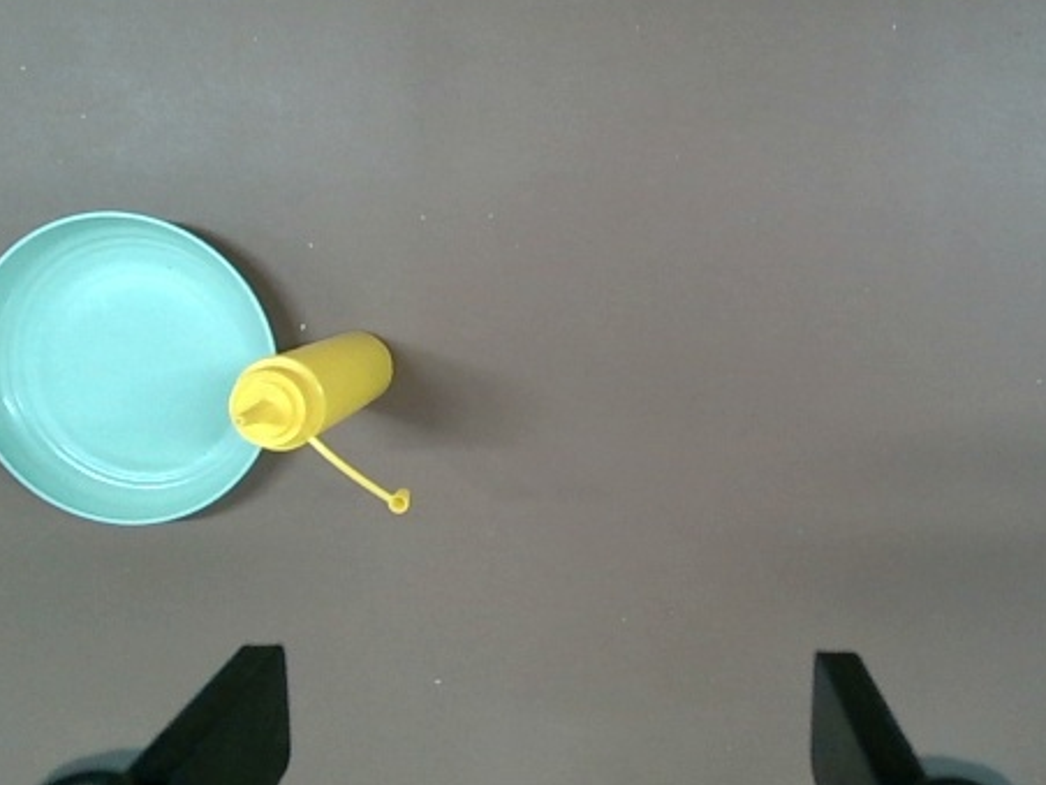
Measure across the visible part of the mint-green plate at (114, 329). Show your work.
True size ≈ 19.7 cm
Edge pixels: (92, 517), (139, 215)
Apparent size = √((139 − 92)² + (517 − 215)²) = 306 px
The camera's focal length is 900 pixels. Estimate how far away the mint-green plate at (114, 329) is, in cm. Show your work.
Distance from the camera = focal length × true size / apparent size = 900 × 19.7 / 306 = 57.9 cm
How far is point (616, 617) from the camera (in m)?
0.601
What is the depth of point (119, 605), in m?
0.604
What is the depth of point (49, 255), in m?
0.560
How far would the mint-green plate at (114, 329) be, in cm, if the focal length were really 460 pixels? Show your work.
Distance from the camera = focal length × true size / apparent size = 460 × 19.7 / 306 = 29.6 cm
